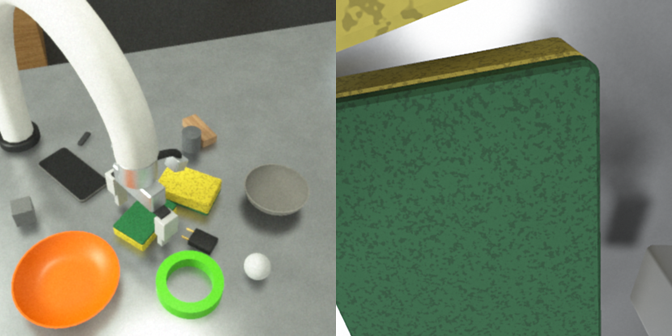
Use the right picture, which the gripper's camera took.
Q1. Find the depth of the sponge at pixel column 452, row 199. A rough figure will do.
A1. About 8 centimeters.

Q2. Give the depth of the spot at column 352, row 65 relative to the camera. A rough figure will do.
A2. About 9 centimeters.

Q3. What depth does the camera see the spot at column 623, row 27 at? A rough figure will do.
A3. About 9 centimeters.

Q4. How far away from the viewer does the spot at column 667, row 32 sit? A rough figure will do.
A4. About 9 centimeters.

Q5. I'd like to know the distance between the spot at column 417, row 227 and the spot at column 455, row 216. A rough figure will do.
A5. About 1 centimeter.

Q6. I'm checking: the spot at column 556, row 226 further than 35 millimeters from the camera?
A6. Yes.

